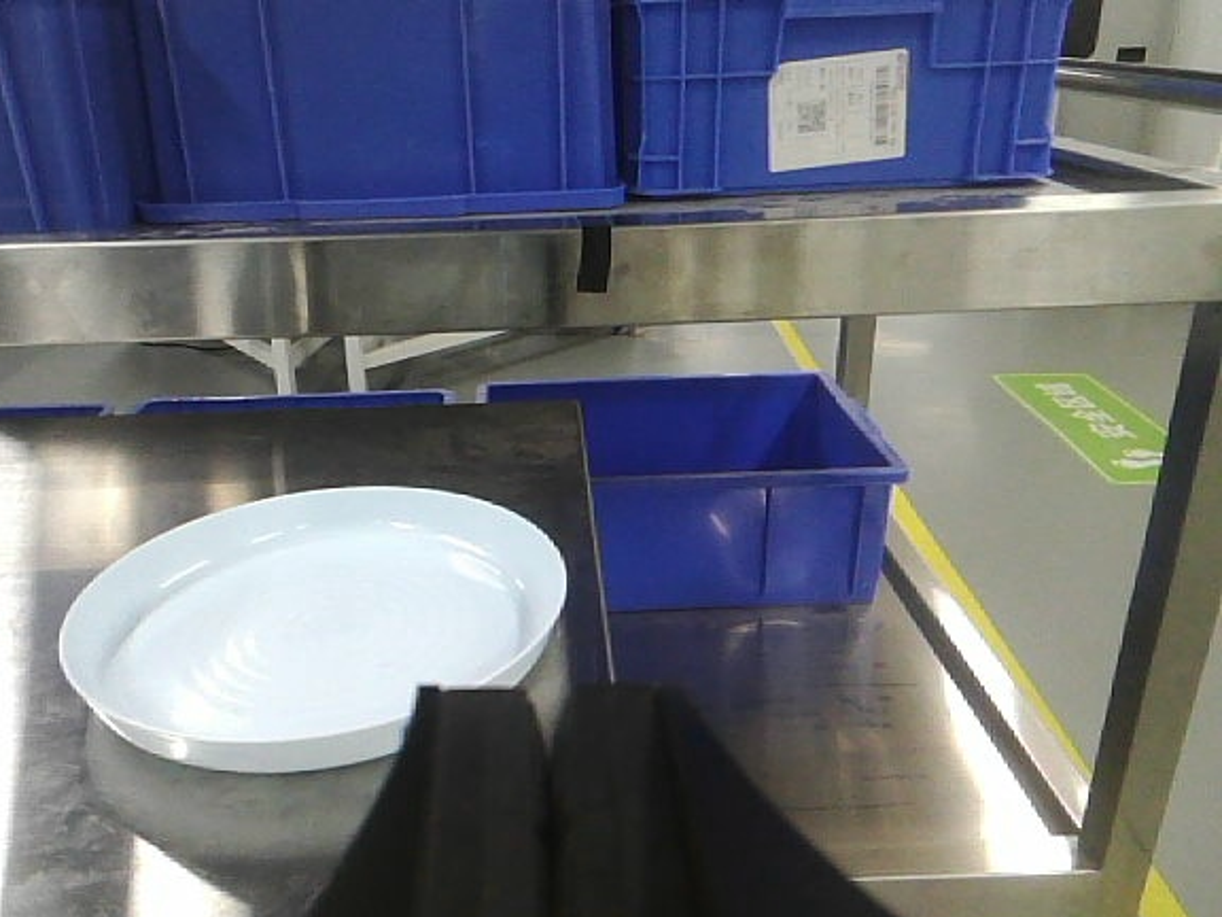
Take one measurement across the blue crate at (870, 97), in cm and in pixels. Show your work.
Physical size ≈ 30.5 cm
Edge pixels: (620, 97), (1051, 97)
Size in pixels = 1051 − 620 = 431 px
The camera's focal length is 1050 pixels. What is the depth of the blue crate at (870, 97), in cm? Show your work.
Depth = focal length × physical size / size in pixels = 1050 × 30.5 / 431 = 74.3 cm
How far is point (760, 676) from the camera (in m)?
1.041
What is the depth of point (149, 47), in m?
0.723
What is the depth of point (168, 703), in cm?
36.3
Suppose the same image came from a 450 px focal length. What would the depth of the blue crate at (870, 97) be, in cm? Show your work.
Depth = focal length × physical size / size in pixels = 450 × 30.5 / 431 = 31.8 cm
